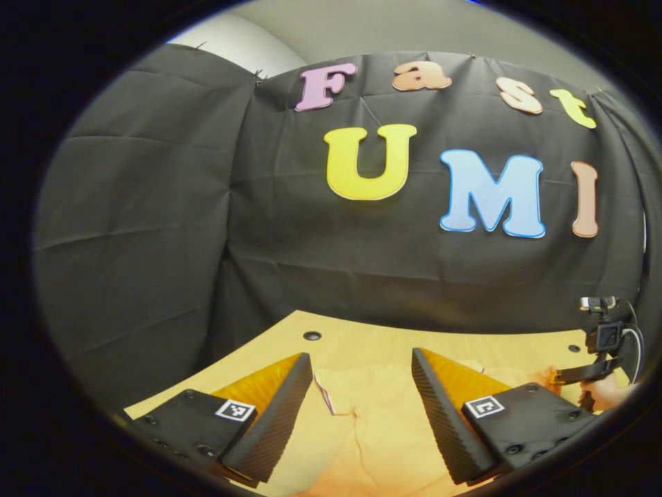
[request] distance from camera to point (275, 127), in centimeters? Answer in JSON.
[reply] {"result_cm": 92.3}
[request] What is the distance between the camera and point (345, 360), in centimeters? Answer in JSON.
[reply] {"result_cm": 51.0}
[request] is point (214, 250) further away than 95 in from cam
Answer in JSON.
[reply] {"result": false}
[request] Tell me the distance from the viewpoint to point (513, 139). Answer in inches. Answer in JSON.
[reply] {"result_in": 19.7}
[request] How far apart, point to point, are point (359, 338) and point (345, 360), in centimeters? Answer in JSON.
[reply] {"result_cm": 12.9}
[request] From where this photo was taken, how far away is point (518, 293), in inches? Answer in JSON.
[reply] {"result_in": 21.2}
